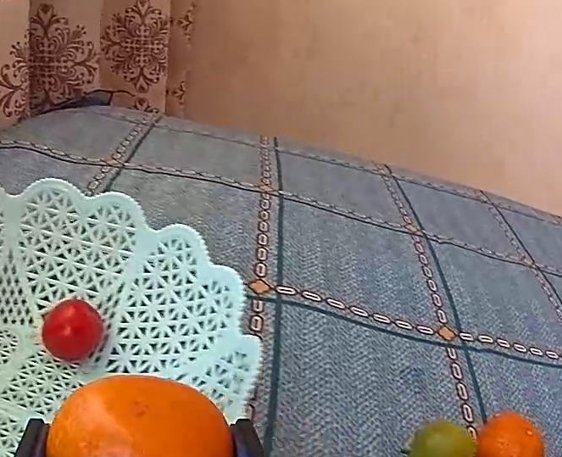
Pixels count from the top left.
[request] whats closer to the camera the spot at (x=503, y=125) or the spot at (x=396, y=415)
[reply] Should be the spot at (x=396, y=415).
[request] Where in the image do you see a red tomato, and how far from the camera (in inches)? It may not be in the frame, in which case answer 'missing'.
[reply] (x=72, y=330), 8 inches
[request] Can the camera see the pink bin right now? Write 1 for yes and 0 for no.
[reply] 0
